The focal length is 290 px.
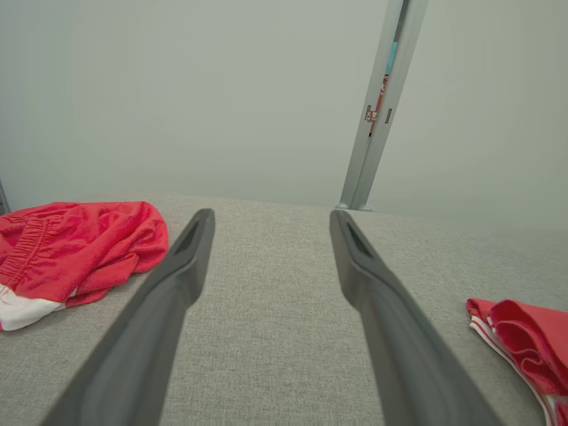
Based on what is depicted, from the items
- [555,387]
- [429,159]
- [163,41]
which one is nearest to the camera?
[555,387]

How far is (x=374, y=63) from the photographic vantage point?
640 mm

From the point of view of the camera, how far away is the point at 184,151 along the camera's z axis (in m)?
0.710

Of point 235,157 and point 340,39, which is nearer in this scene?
point 340,39

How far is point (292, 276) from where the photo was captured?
31.0cm

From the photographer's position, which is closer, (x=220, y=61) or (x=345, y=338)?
(x=345, y=338)

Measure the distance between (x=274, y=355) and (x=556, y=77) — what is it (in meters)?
0.875

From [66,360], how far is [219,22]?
64.2 cm

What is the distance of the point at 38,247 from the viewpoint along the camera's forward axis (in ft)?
0.789

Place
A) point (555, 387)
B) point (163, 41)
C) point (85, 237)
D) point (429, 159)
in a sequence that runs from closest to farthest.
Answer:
point (555, 387), point (85, 237), point (163, 41), point (429, 159)

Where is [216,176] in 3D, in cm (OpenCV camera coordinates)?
(-17.8, -9.6, 74.5)

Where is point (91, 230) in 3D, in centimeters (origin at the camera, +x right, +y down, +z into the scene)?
(-19.1, 1.8, 27.0)

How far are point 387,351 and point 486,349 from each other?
0.268 metres

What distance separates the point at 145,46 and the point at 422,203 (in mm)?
789

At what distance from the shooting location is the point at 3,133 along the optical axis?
0.660 meters

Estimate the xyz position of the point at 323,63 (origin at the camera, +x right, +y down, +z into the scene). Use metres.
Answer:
(0.088, -0.330, 0.634)

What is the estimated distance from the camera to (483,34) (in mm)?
623

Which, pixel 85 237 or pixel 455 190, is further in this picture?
pixel 455 190

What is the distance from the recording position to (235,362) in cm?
22.0

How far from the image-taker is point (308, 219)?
0.433m

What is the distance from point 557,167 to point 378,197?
1.508ft

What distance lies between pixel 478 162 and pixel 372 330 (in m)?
0.848

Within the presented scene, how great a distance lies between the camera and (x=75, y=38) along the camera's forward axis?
22.64 inches
